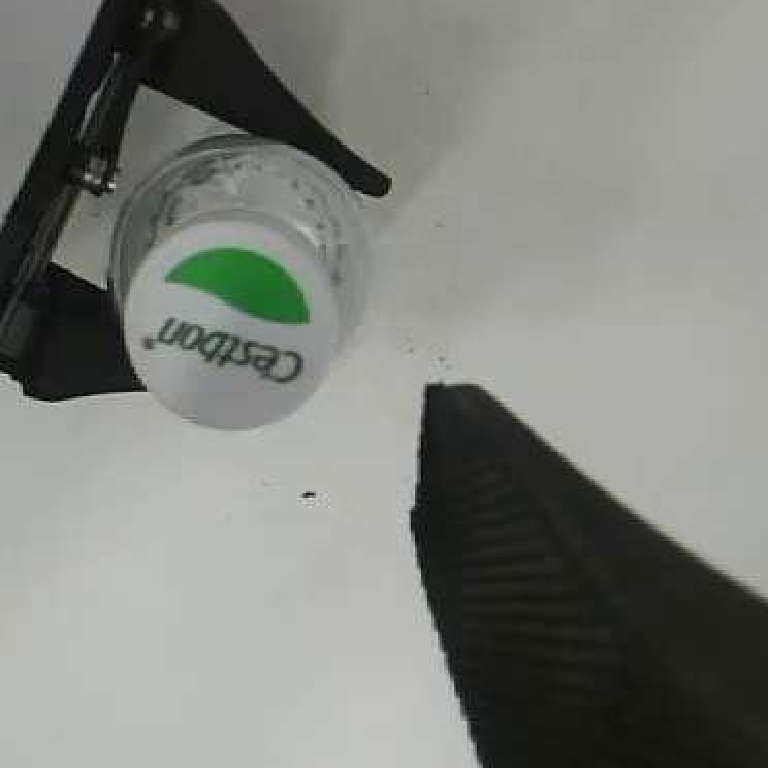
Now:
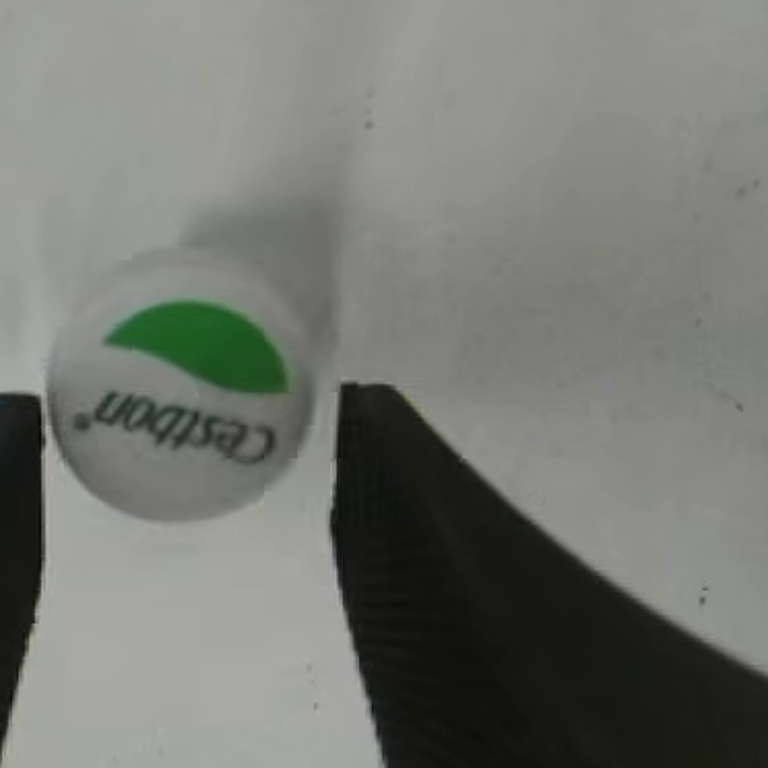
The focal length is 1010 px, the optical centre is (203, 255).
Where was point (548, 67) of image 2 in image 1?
out of view
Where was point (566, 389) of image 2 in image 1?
out of view
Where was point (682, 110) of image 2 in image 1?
out of view
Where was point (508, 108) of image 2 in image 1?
out of view
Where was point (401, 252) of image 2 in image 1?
out of view
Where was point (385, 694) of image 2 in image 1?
on the gripper
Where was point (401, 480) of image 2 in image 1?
on the gripper
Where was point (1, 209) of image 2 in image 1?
[740, 441]
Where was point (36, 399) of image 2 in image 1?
on the gripper
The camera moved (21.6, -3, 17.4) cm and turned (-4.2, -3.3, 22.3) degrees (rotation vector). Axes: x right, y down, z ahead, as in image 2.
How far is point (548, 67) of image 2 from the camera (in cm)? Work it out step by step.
Match in image 1: out of view, so can't triangulate
Depth ≈ 12.4 cm
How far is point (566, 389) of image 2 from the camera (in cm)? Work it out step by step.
Match in image 1: out of view, so can't triangulate
Depth ≈ 13.3 cm
